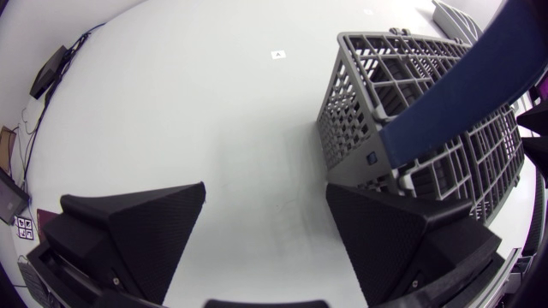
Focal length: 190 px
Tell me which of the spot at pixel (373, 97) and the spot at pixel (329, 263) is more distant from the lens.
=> spot at pixel (329, 263)
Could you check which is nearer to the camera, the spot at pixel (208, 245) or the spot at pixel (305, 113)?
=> spot at pixel (208, 245)
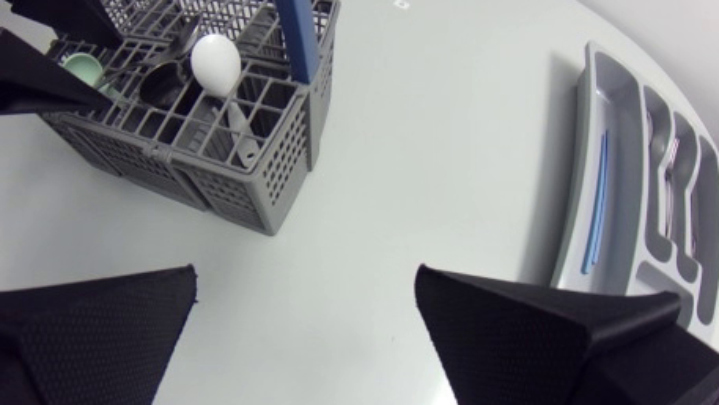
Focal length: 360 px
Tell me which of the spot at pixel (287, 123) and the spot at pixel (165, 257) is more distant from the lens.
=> spot at pixel (165, 257)
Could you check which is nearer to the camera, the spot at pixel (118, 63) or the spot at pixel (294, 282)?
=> spot at pixel (118, 63)
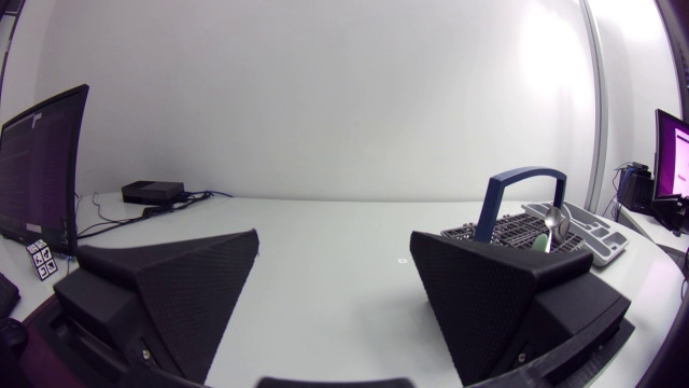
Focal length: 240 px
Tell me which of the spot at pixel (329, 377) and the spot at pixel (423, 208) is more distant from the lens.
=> spot at pixel (423, 208)
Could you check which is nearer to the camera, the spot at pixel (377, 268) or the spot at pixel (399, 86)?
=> spot at pixel (377, 268)
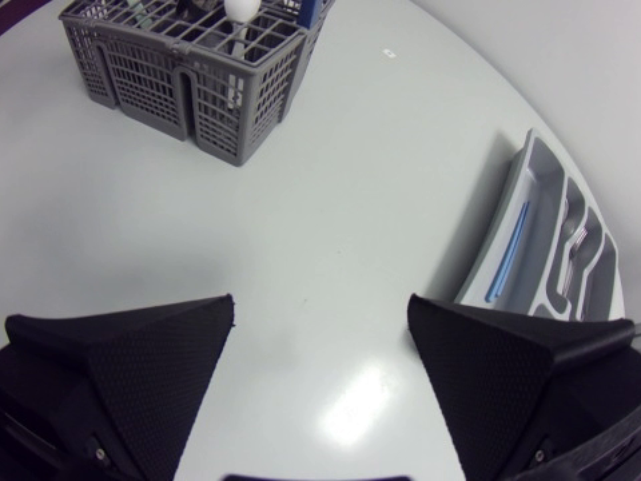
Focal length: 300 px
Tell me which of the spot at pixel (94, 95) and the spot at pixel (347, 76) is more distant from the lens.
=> spot at pixel (347, 76)
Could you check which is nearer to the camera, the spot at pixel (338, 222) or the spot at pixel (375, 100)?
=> spot at pixel (338, 222)
